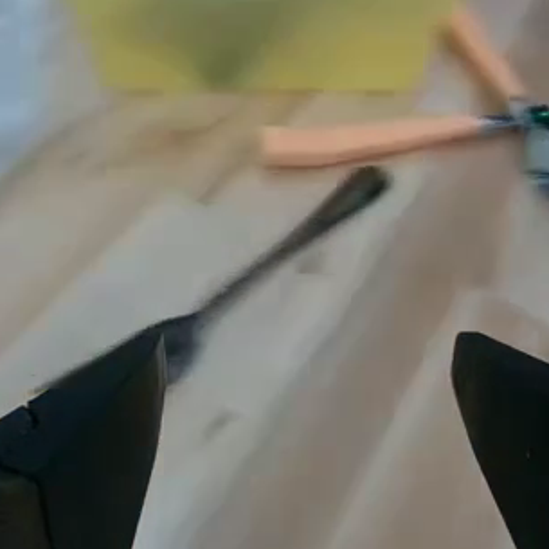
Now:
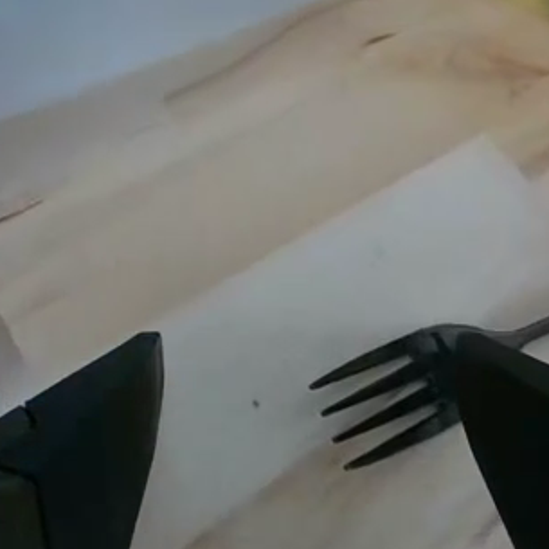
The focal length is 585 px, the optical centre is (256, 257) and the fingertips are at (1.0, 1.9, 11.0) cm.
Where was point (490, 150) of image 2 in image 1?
[174, 196]
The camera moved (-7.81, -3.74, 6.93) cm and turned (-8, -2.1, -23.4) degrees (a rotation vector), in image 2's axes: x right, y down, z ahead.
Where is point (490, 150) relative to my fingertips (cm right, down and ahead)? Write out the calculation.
Match in image 1: (174, 196)
Lens distortion: small
With the camera's turn undone = (174, 196) rotated by (8, 2.1, 23.4) degrees = (242, 90)
Disparity in x = 242 - 490 = -248 px
Pixels from centre = 242 - 256 = -14 px
Depth = (focal length × move right - pixels from centre × move ahead) / disparity = (585 × (-7.81) - (-14) × 6.93) / (-248) = (-4568.85 - (-97.02)) / (-248) = -4471.83 / (-248) = 18.0 cm
Right of the camera = (x - centre x) × depth / focal length = (490 - 256) × 18.0 / 585 = 7.2 cm
Down from the camera = (y - centre y) × depth / focal length = (150 - 257) × 18.0 / 585 = -3.3 cm
Offset = (right, down, depth) - fingertips = (7.2, -3.3, 18.0) - (1.0, 1.9, 11.0) = (6.2, -5.2, 7.0) cm
Between the fingers? no
